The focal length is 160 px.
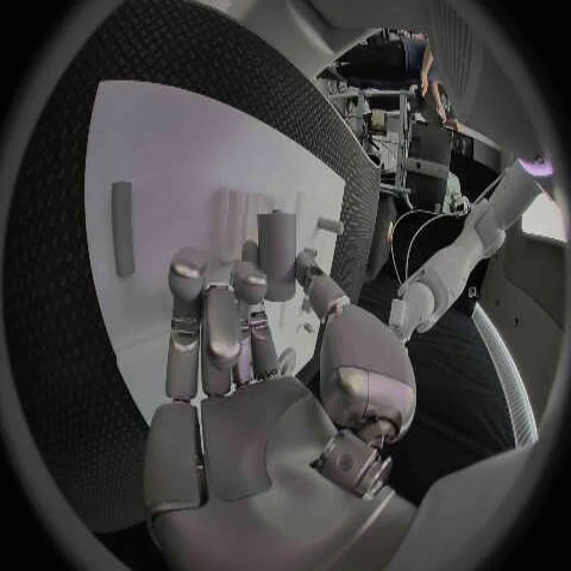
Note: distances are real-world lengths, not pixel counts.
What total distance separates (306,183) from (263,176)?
0.264 feet

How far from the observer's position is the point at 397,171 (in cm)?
85.6

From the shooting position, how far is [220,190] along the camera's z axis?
131 mm

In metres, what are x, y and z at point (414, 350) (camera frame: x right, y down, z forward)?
(1.169, 0.467, 1.073)

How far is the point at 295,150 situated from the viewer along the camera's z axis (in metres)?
0.182

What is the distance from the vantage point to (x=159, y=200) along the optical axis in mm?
96

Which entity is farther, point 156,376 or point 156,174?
point 156,376

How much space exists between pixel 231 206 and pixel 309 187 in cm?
13.3

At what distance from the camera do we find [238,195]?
0.145 m

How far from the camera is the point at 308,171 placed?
21.1cm

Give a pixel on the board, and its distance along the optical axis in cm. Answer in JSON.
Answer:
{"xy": [155, 156], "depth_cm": 8.2}

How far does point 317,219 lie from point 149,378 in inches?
11.39

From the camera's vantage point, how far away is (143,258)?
9.7 cm

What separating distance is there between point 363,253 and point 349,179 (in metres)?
0.301

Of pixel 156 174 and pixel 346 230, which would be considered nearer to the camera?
pixel 156 174

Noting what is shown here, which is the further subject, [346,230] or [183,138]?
[346,230]

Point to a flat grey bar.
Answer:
[123,227]

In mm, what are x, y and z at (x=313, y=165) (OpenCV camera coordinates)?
(48, -146, 216)

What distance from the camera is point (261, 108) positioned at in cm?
13.1
